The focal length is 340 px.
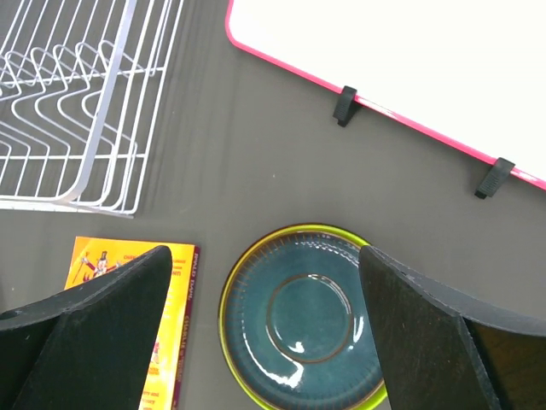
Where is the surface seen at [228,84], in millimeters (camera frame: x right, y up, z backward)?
(-52, 142, -386)

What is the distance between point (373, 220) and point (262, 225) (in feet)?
0.343

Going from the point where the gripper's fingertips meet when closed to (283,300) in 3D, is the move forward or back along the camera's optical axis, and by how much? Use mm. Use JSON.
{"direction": "forward", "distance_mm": 127}

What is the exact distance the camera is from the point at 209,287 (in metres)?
0.321

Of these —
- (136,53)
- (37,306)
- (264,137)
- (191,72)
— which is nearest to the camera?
(37,306)

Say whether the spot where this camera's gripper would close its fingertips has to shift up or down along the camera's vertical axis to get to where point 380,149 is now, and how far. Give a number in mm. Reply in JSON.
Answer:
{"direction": "up", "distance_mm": 76}

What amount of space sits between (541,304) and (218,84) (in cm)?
37.4

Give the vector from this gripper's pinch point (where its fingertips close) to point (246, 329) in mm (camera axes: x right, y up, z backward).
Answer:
(-18, -79, -125)

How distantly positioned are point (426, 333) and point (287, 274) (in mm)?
196

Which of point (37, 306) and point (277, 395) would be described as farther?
point (277, 395)

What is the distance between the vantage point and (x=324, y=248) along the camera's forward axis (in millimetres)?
276

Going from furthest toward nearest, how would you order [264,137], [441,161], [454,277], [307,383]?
[264,137] > [441,161] > [454,277] > [307,383]

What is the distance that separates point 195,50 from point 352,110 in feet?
0.712

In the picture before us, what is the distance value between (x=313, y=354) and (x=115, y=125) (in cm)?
34.2

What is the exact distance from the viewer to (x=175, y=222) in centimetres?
35.0

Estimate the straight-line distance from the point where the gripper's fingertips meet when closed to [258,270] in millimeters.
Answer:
141

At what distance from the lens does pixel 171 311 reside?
0.309 meters

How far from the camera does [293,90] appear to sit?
36.4 centimetres

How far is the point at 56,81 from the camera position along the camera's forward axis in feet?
1.476

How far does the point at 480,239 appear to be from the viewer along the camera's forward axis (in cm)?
28.0

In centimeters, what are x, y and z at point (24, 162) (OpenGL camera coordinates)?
(-31.6, 5.7, -42.0)

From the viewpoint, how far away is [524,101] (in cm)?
25.0

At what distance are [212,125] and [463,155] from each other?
25.7 centimetres

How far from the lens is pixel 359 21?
299mm

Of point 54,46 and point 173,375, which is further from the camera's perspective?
point 54,46

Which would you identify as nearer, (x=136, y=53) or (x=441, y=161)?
(x=441, y=161)

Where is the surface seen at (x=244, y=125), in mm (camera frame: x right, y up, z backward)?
(-31, 89, -365)
